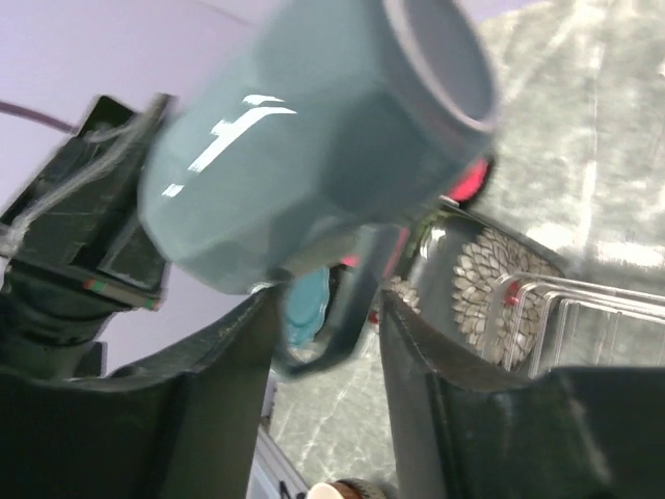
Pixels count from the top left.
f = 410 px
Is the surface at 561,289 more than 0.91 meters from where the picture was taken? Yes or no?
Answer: no
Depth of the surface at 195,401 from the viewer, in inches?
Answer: 2.8
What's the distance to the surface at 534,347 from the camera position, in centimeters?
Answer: 36.7
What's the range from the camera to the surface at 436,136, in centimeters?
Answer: 9.4
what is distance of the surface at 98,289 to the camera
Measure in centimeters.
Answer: 17.6
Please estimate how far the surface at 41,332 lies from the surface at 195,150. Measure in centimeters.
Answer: 15.8
